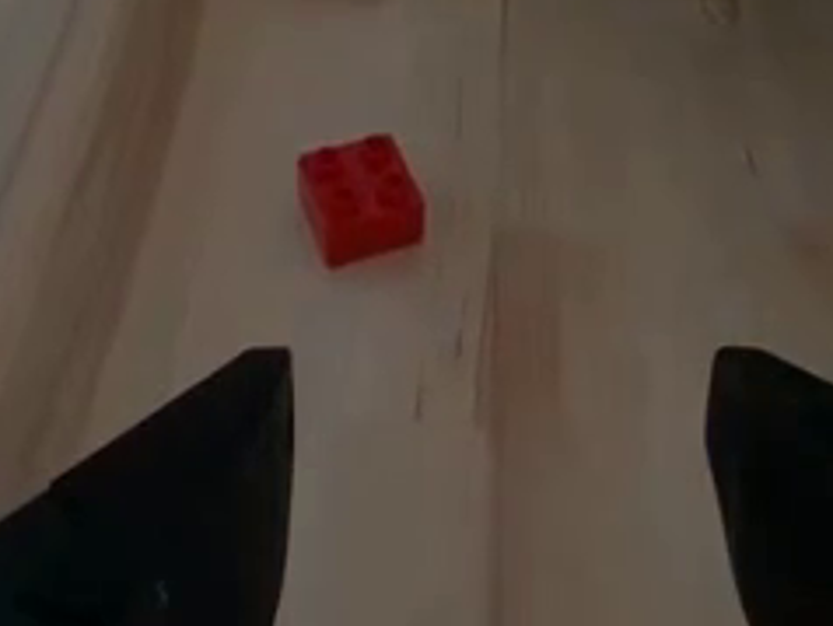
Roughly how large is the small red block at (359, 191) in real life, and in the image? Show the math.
Actual span ~ 3.8 cm
Edge pixels: (346, 143), (377, 257)
Span in pixels = sqrt((377 - 346)**2 + (257 - 143)**2) = 118 px
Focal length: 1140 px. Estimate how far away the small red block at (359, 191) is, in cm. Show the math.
Distance = focal length * actual span / span in pixels = 1140 * 3.8 / 118 = 36.7 cm
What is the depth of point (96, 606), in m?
0.060
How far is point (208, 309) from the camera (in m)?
0.344
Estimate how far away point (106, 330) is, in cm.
33.7
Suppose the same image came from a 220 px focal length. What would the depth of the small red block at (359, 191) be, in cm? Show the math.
Distance = focal length * actual span / span in pixels = 220 * 3.8 / 118 = 7.1 cm
